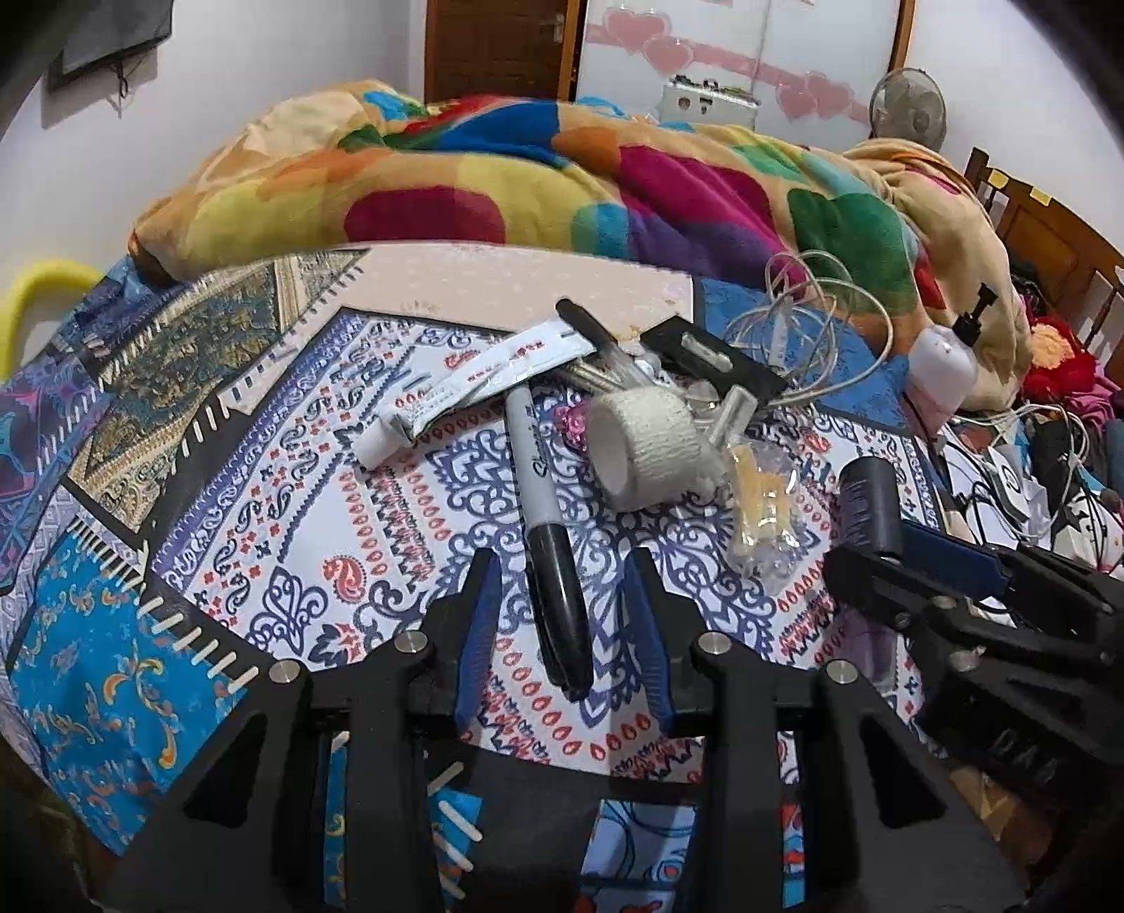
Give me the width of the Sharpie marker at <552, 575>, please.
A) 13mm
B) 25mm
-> A
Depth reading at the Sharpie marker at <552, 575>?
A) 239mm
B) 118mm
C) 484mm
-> B
